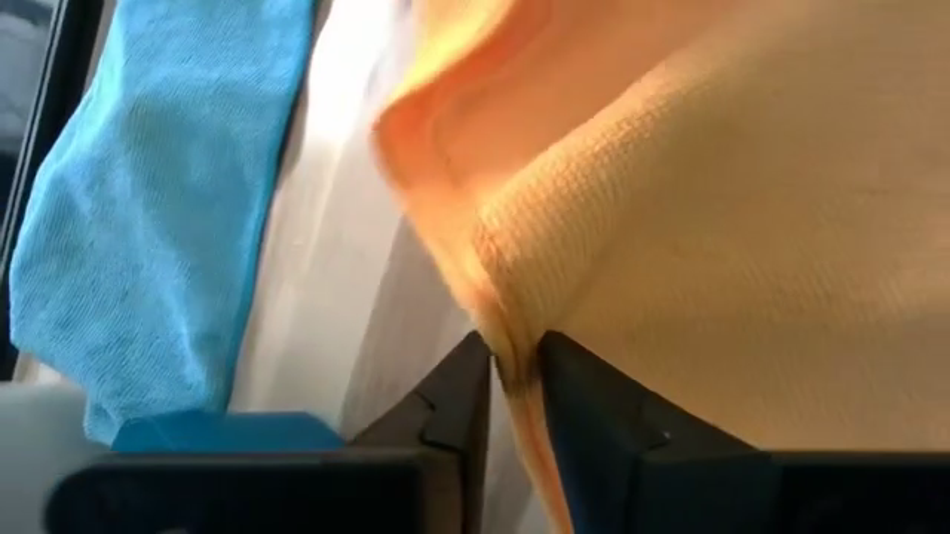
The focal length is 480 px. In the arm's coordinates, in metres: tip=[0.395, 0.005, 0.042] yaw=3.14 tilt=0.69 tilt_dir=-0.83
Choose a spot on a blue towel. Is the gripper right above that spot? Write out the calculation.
Blue towel: pixel (137, 252)
Spot straight below the gripper: (523, 354)
Offset right in the picture ≈ -0.216 m
Offset up in the picture ≈ 0.048 m
Picture right, in the arm's axes = (cos(yaw), sin(yaw)) = (cos(3.14), sin(3.14)) = (-1.000, 0.002)
Picture up, in the arm's axes = (-sin(yaw), cos(yaw)) = (-0.002, -1.000)
Move = offset right × picture right + offset up × picture up = -0.216 × (-1.000, 0.002) + 0.048 × (-0.002, -1.000) = (0.216, -0.048) m
Goal = tip + move = (0.395, 0.005) + (0.216, -0.048) = (0.611, -0.043) m
Distance to move = √(0.216² + (-0.048)²) = 0.221 m
Lined up (within 0.02 m)? 0.221 ≥ 0.02, so no
